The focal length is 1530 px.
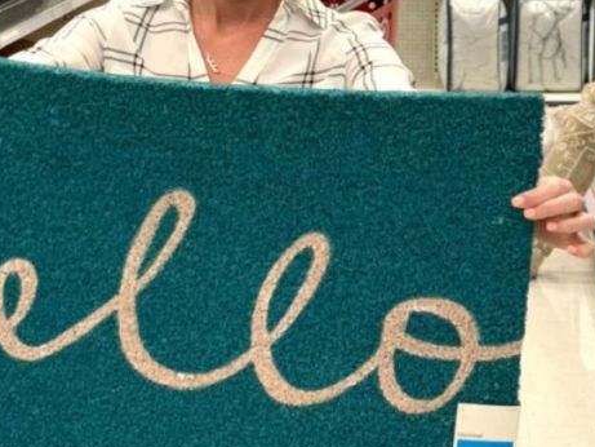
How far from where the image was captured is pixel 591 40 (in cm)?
839

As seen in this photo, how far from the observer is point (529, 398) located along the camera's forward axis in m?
4.40

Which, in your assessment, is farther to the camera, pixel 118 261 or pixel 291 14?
pixel 291 14

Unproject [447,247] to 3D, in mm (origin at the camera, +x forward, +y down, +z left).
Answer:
(1377, 21, -132)

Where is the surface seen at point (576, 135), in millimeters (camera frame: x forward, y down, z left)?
(4845, -275, -861)

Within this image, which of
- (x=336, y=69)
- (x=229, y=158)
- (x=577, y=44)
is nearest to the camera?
(x=229, y=158)

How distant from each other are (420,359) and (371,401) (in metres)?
0.06

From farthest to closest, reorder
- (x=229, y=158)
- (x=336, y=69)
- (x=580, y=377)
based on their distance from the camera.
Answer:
1. (x=580, y=377)
2. (x=336, y=69)
3. (x=229, y=158)

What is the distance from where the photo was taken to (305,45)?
6.25ft

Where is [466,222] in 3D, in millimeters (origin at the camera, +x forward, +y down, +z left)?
(1374, -1, -149)

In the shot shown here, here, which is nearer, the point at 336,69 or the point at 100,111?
the point at 100,111

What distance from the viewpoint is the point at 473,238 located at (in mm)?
1377

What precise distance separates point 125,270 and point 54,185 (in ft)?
0.33

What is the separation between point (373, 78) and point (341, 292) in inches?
20.4

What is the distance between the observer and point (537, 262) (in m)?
5.52

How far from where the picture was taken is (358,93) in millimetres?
1350

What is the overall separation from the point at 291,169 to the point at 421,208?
12 cm

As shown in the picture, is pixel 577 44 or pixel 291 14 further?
pixel 577 44

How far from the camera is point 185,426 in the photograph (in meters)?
1.43

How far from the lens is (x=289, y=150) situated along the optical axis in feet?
4.48

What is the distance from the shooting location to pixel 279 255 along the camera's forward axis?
139 cm

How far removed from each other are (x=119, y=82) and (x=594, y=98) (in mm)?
3819

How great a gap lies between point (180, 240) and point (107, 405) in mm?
175
